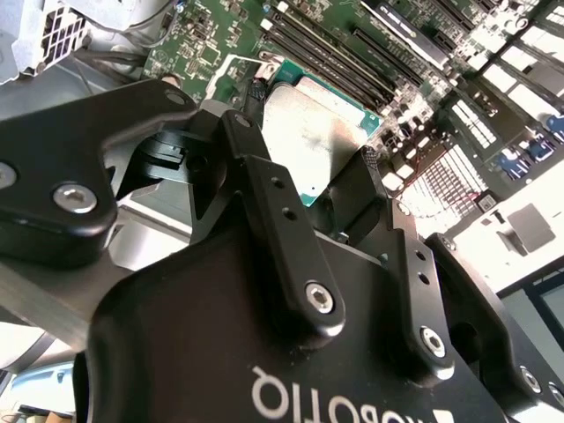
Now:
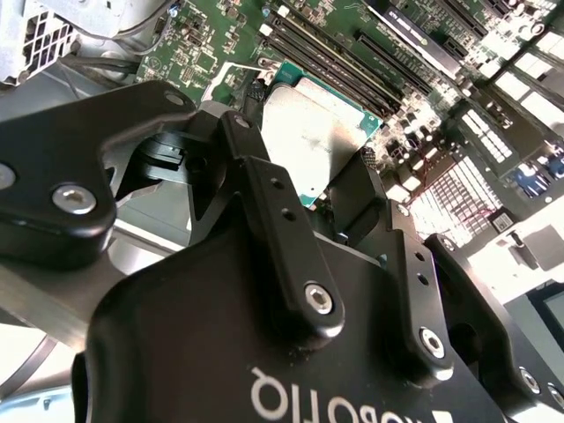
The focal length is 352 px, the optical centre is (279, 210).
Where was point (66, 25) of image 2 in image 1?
[79, 20]
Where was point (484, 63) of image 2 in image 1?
[472, 56]
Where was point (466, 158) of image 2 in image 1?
[456, 146]
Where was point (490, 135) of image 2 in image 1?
[478, 123]
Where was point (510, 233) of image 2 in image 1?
[494, 213]
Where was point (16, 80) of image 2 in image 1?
[34, 71]
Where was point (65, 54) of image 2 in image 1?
[77, 48]
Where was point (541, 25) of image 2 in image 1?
[525, 20]
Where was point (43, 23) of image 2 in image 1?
[59, 18]
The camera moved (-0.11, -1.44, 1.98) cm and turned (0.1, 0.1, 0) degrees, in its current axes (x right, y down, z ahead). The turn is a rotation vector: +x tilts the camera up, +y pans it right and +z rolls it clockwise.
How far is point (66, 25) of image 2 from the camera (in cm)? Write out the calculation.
Same point in image 1: (79, 20)
Lens distortion: small
With the camera's turn undone = (79, 20) rotated by (-0.1, -0.1, 0) degrees = (78, 21)
Disparity in x = 78 - 66 = 12 px
Pixels from centre = 78 - 279 = -201 px
Depth = (focal length * move right - pixels from centre * move ahead) / disparity = (352 * (-0.11) - (-201) * 1.98) / 12 = (-38.72 - (-397.98)) / 12 = 359.26 / 12 = 29.9 cm
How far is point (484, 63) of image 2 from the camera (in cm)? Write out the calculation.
Same point in image 1: (472, 56)
Lens distortion: small
With the camera's turn undone = (472, 56) rotated by (-0.1, -0.1, 0) degrees = (471, 57)
Disparity in x = 471 - 484 = -13 px
Pixels from centre = 471 - 279 = 192 px
Depth = (focal length * move right - pixels from centre * move ahead) / disparity = (352 * (-0.11) - 192 * 1.98) / (-13) = (-38.72 - 380.16) / (-13) = -418.88 / (-13) = 32.2 cm
